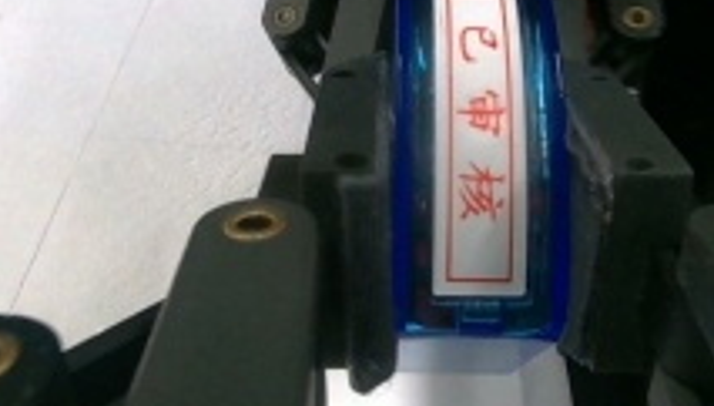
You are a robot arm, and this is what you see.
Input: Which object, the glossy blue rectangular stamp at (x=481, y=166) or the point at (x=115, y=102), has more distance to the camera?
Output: The farther one is the point at (x=115, y=102).
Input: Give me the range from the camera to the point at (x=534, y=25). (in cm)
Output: 10.3 centimeters.
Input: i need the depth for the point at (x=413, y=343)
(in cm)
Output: Roughly 10.0 centimeters.
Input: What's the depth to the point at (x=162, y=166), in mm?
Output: 318 millimeters or so.
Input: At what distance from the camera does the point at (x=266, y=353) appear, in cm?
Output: Roughly 6.1 centimeters from the viewpoint.
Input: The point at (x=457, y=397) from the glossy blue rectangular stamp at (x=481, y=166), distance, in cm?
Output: Close to 17.1 centimeters.
